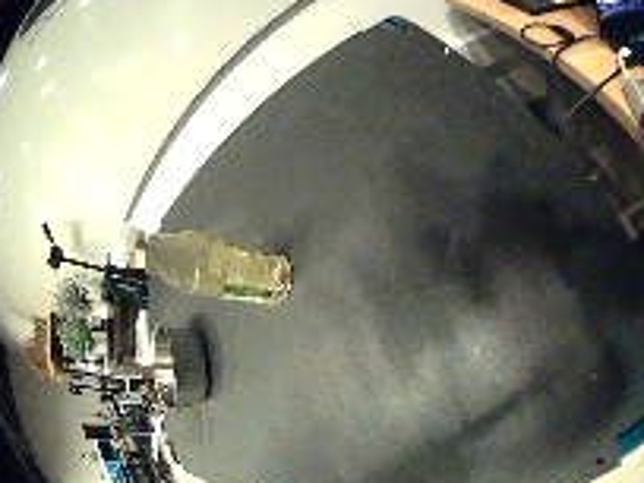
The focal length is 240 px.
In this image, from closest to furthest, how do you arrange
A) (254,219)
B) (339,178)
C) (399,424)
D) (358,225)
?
(399,424)
(358,225)
(339,178)
(254,219)

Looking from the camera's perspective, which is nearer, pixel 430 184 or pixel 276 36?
pixel 430 184

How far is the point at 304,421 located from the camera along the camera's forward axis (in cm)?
27.4

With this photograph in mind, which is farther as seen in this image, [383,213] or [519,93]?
[519,93]

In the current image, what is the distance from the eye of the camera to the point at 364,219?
0.966ft

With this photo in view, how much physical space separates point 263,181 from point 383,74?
0.983 ft

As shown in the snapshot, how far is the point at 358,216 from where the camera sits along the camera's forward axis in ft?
0.99

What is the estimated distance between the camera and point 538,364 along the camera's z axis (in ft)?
0.45

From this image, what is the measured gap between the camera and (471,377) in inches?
6.79

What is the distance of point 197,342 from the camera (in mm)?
453

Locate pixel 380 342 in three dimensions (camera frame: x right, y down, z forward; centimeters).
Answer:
(5.8, 10.9, 24.0)

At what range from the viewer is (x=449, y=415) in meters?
0.17

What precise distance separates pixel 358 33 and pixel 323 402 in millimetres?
746

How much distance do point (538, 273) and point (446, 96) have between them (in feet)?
0.86

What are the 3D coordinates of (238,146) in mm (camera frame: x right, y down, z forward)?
(-231, -245, 614)

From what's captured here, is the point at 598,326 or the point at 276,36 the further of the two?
the point at 276,36

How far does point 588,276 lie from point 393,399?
229mm

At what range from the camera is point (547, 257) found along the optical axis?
15.4 cm

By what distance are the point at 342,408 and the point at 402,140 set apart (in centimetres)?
34.7

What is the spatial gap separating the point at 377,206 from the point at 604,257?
25.7cm

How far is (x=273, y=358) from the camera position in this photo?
335 millimetres

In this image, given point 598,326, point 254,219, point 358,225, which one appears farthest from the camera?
point 254,219

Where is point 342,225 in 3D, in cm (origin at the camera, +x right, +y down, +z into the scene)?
(2.6, -2.1, 31.5)
